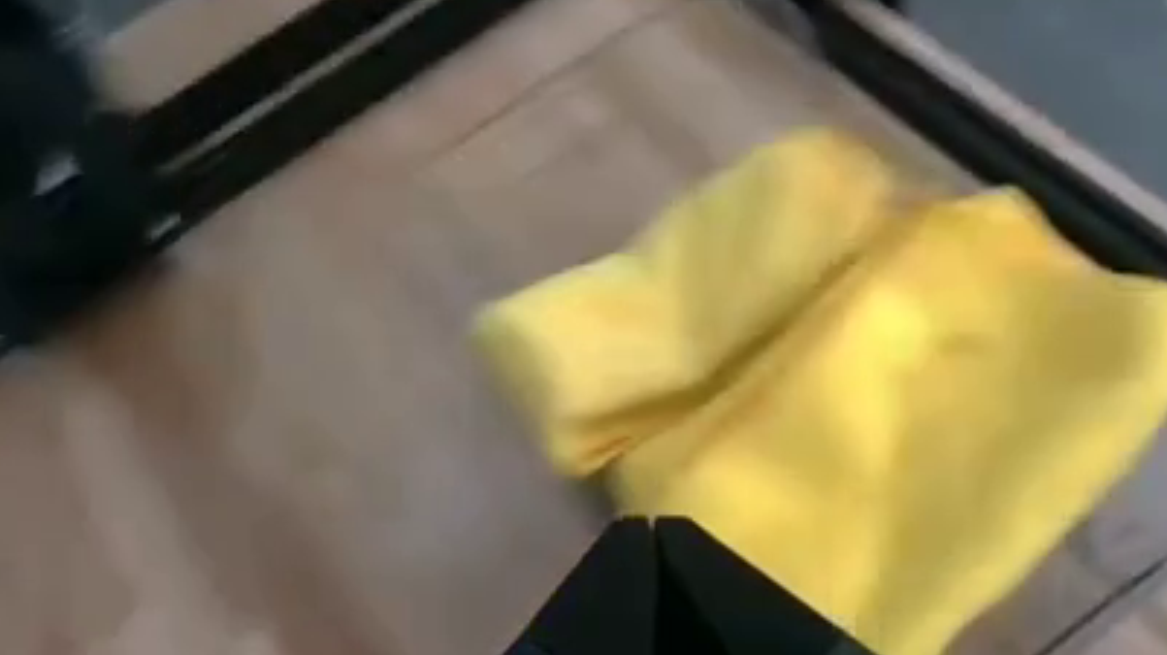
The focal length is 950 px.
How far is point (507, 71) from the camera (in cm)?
49.7
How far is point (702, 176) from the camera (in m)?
0.44
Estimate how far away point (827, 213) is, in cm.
31.8
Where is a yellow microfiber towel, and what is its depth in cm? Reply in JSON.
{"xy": [854, 376], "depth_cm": 28.3}
